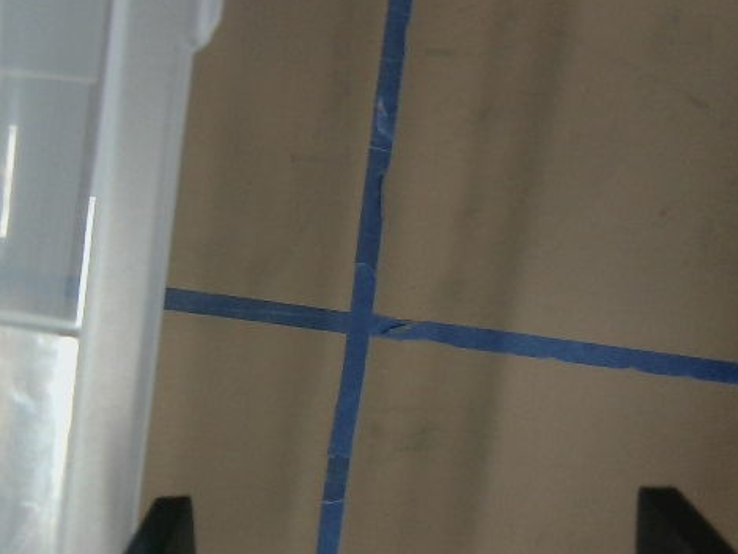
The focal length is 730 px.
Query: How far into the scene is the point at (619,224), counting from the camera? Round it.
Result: About 32 centimeters
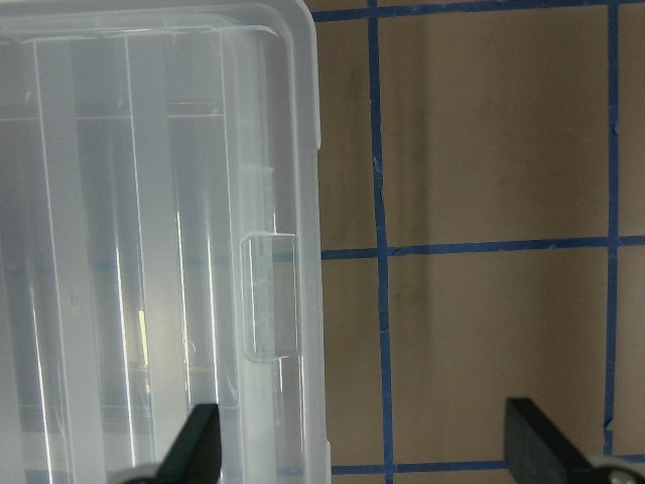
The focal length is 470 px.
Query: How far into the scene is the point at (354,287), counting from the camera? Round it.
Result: About 49 centimeters
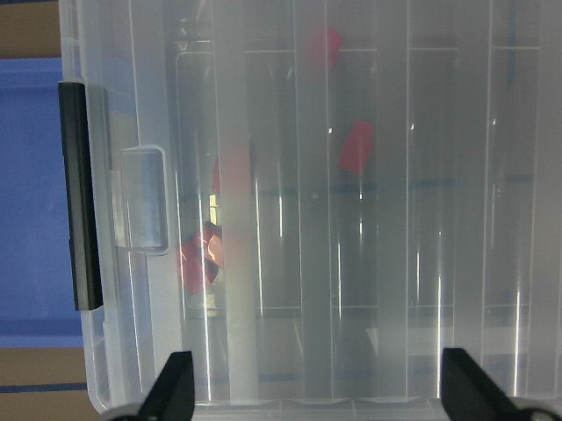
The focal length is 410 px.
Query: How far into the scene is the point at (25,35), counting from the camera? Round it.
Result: About 47 centimeters
